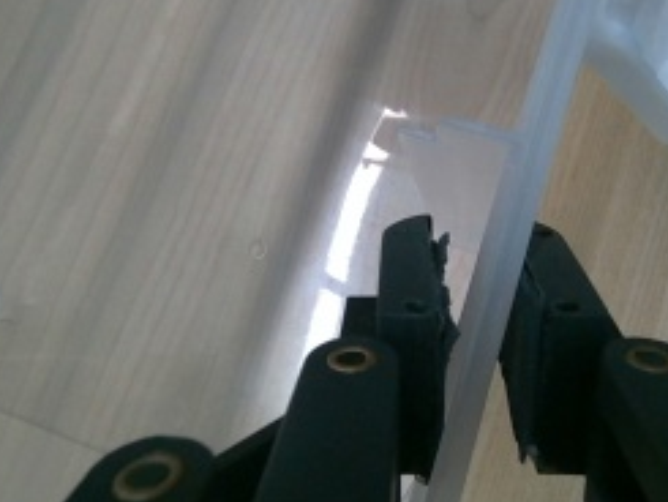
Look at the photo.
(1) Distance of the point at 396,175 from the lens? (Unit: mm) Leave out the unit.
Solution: 185
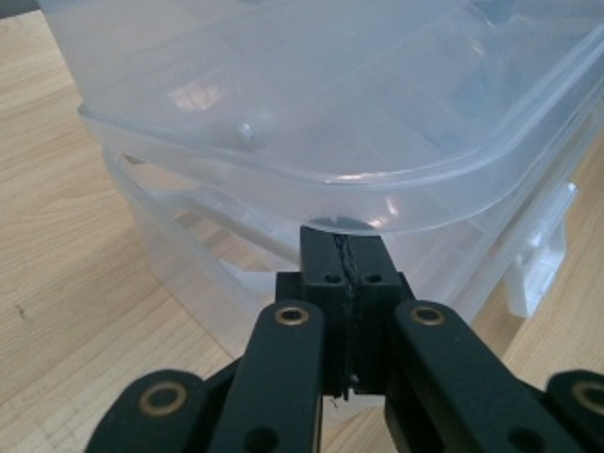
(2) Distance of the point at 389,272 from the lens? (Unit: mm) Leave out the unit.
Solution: 85
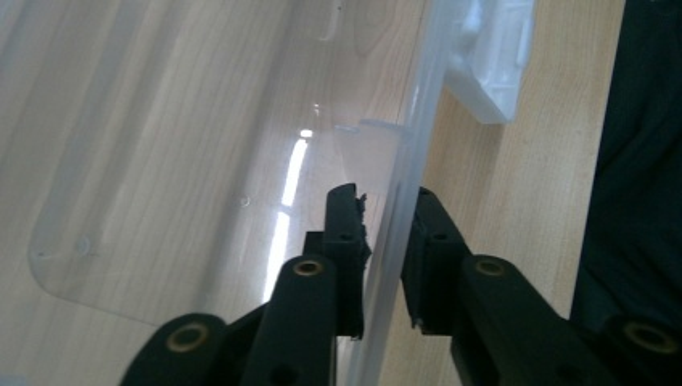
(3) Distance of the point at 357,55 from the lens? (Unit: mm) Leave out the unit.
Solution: 192
